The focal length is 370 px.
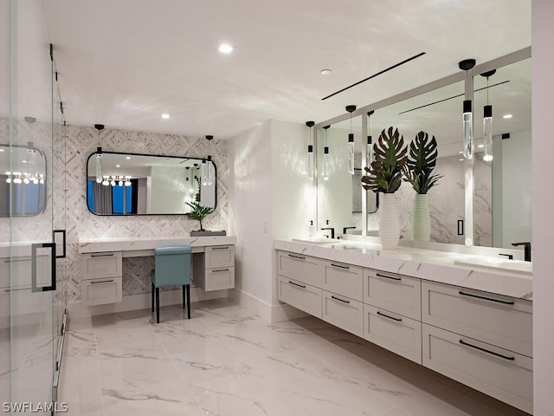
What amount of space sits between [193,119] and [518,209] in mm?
3196

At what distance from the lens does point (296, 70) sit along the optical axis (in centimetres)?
273

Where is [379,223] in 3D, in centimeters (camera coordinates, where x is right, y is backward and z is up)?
(90, -324, -13)

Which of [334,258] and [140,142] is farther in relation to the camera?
[140,142]

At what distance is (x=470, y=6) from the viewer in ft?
6.14

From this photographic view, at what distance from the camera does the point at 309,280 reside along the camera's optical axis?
11.7 ft

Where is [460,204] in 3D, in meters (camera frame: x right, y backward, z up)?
(1.40, -2.80, 0.03)

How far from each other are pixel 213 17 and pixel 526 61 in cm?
198

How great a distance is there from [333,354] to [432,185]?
167cm

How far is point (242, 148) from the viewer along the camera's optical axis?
4.80 meters

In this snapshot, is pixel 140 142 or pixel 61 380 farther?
pixel 140 142

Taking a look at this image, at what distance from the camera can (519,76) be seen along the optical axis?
2414mm

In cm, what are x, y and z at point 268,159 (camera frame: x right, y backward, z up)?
(-9, -416, 54)

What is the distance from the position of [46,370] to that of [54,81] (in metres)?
2.02

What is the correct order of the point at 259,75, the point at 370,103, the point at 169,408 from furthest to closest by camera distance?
the point at 370,103
the point at 259,75
the point at 169,408

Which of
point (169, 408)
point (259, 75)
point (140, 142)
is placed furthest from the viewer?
point (140, 142)

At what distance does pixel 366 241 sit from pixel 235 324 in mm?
1685

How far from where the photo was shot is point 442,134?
2.96 meters

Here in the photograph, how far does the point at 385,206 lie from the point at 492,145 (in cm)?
94

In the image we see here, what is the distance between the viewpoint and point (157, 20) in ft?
6.61

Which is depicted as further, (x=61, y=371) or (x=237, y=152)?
(x=237, y=152)

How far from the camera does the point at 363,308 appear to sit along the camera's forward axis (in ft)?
9.45

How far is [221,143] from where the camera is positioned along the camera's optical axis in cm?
525
